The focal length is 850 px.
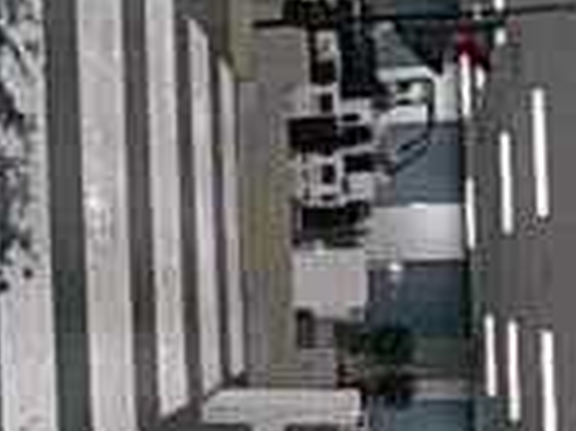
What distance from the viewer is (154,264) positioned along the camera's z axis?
403.4 cm

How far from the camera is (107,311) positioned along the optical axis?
329.2 centimetres

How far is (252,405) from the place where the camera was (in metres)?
5.00

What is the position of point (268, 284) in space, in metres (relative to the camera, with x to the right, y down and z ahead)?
(-0.178, 0.595, 7.224)

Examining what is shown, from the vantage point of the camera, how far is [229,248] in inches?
232.66

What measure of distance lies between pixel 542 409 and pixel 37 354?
712.6cm

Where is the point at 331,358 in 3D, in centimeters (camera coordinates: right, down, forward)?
(45.4, 156.6, 918.9)

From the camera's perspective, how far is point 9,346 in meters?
2.42

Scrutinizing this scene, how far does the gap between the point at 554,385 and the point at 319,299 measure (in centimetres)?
244.1

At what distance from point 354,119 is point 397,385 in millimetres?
5308

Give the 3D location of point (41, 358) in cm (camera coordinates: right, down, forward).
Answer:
(-78.4, 45.4, 262.4)

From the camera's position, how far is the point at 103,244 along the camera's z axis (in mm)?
3309

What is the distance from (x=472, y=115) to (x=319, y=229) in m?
4.19

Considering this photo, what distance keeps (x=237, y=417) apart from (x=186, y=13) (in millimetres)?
2378

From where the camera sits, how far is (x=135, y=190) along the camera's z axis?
3.76 m

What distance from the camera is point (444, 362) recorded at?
44.157ft

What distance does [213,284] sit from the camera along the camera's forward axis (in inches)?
210.12
